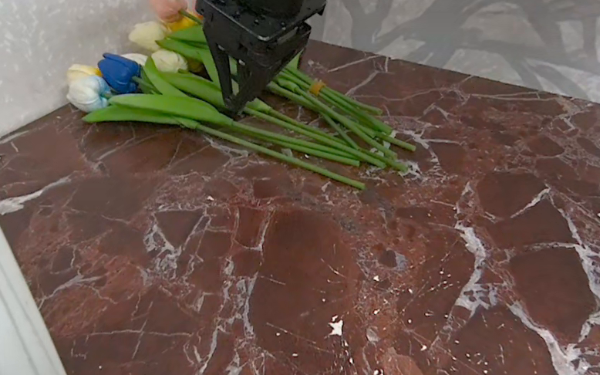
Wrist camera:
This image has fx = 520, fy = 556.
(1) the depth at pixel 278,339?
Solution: 32.3 centimetres
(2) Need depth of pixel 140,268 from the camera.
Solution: 37.4 centimetres
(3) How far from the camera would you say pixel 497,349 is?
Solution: 31.4 centimetres
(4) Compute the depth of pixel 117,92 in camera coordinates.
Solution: 54.4 centimetres
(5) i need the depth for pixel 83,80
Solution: 53.1 centimetres
